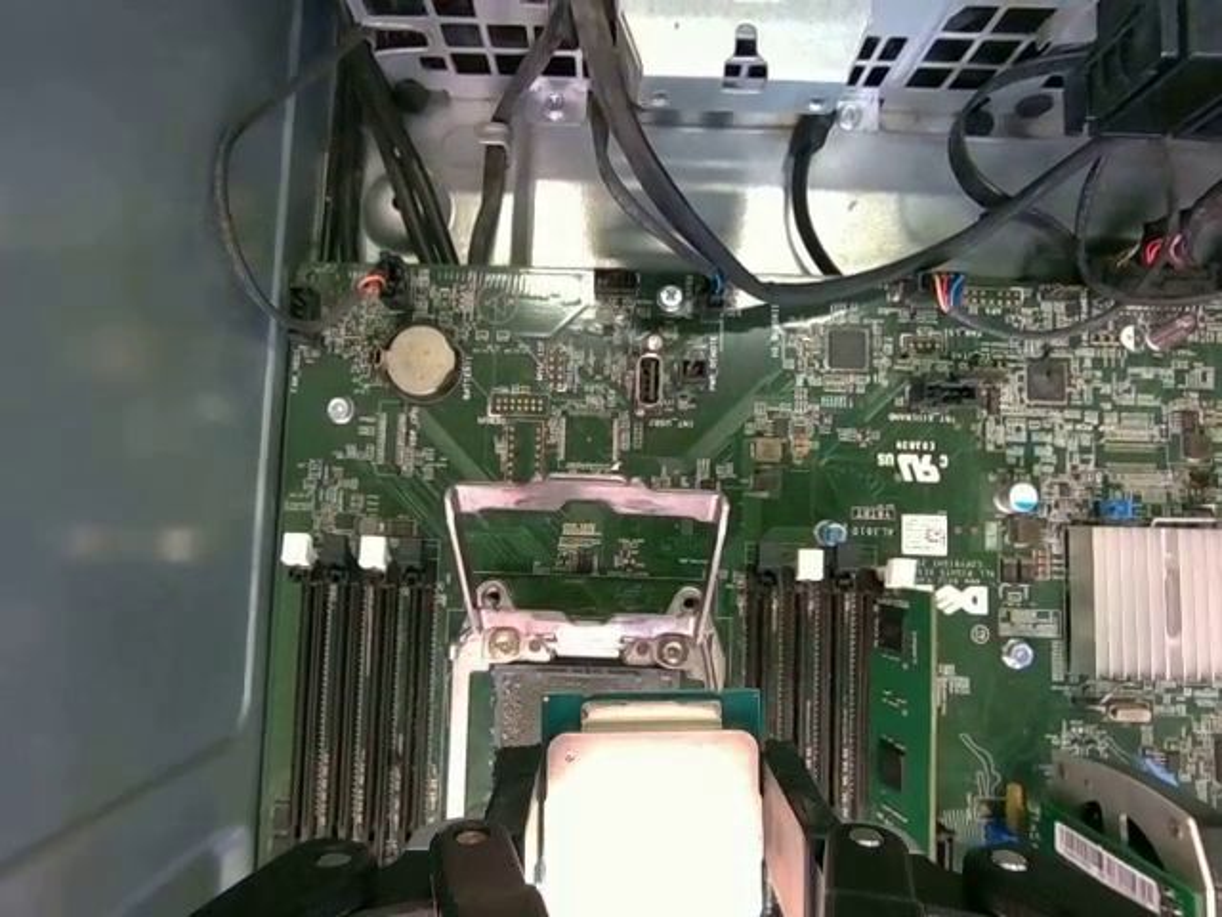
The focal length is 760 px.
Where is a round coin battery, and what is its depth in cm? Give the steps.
Location: (419, 356)
Endpoints: (393, 334), (450, 391)
Span in the image = √((450 - 393)² + (391 - 334)²) = 81 px
Real span ≈ 2.3 cm
Distance from the camera = focal length · real span / span in the image = 760 · 2.3 / 81 = 21.6 cm
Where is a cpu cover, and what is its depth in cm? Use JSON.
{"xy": [589, 497], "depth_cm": 21.6}
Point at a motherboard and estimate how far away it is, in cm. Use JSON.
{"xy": [860, 438], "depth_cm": 21.7}
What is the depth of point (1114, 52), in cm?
16.4
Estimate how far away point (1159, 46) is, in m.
0.150
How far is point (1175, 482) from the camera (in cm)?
21.6
